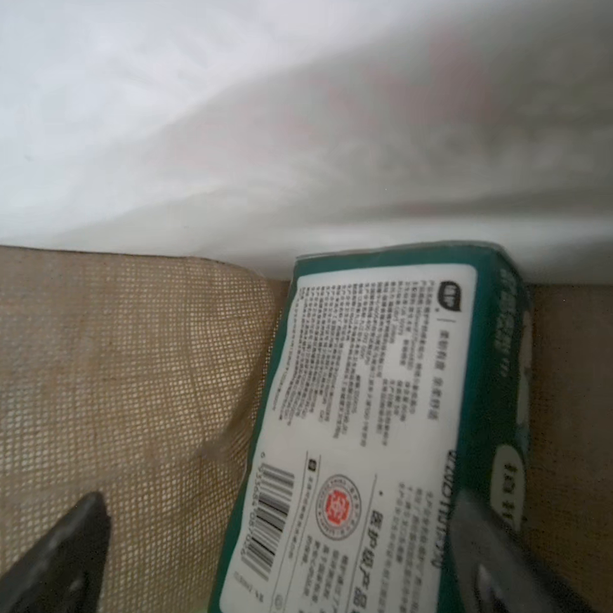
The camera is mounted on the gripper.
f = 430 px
Under 3cm from my fingertips to the green-white pack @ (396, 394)? Write 1 for yes and 0 for no.
0
